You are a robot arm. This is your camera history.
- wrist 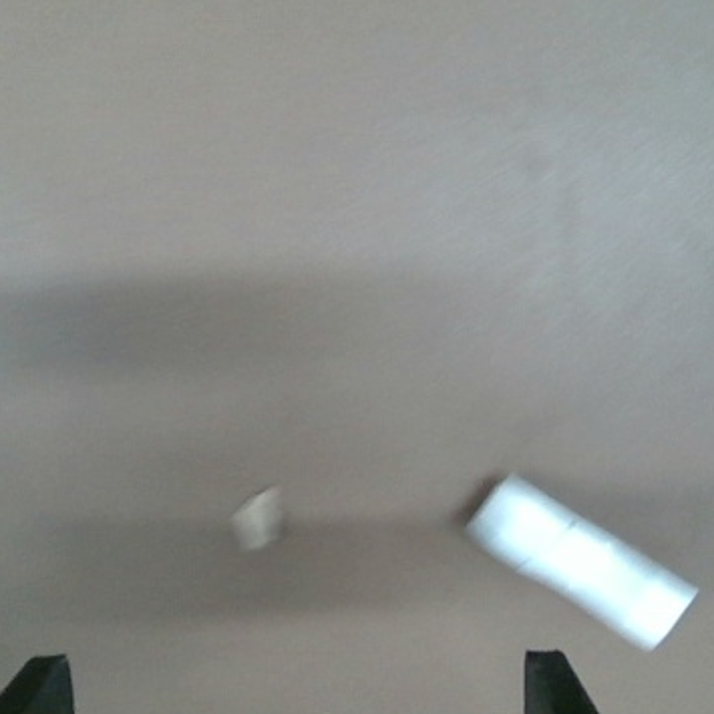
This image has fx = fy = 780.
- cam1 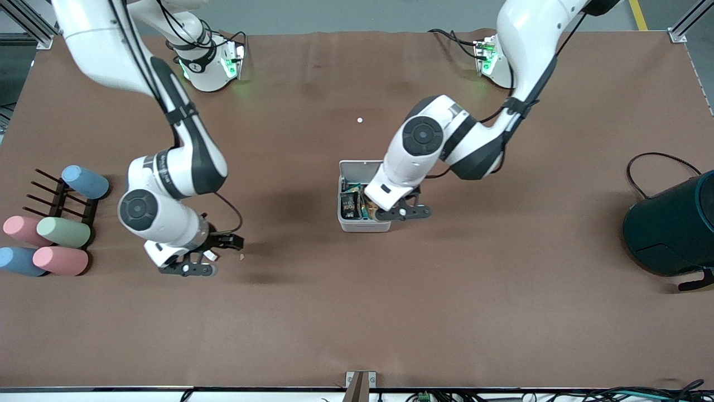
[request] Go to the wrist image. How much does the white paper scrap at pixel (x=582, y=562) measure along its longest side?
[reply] Roughly 0.070 meters
